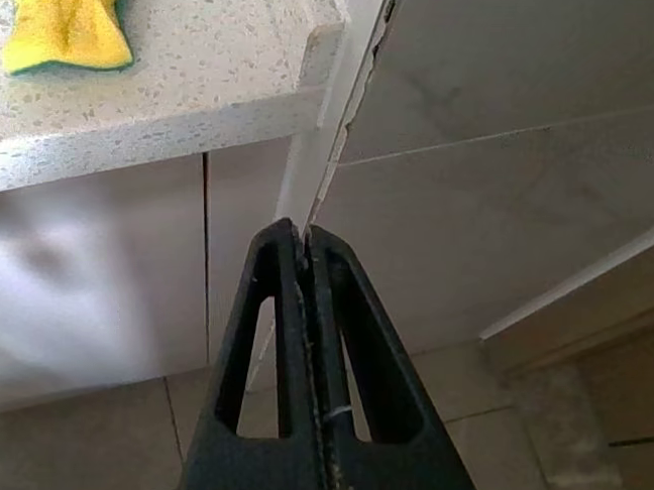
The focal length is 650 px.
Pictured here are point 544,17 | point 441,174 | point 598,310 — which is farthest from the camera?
point 598,310

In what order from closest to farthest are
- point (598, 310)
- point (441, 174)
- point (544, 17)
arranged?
1. point (544, 17)
2. point (441, 174)
3. point (598, 310)

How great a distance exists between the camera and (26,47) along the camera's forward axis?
280 mm

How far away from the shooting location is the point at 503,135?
39.8cm

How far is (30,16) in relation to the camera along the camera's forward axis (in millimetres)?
284

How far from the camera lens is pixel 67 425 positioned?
1.085m

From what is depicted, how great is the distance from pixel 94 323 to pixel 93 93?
0.444 meters

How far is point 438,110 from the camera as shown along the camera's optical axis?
341mm

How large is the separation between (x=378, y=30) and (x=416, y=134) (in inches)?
4.22

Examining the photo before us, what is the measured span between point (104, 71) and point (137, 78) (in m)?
0.016

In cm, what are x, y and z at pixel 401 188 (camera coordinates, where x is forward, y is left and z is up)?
(43.8, -4.7, 3.7)

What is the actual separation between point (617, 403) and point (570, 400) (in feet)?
0.426

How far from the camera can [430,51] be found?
0.942ft

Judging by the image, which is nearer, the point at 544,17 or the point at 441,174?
the point at 544,17

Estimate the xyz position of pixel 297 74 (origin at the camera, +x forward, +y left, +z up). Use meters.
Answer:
(0.307, 0.015, 0.080)

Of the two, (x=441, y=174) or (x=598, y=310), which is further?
(x=598, y=310)

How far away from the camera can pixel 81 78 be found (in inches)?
11.70

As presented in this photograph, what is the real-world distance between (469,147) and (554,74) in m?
0.073

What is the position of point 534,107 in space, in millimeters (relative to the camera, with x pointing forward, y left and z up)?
(372, -110, 74)

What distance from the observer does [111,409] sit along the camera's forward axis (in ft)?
3.640

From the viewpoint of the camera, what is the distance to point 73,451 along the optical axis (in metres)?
1.073

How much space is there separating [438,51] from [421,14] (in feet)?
0.103
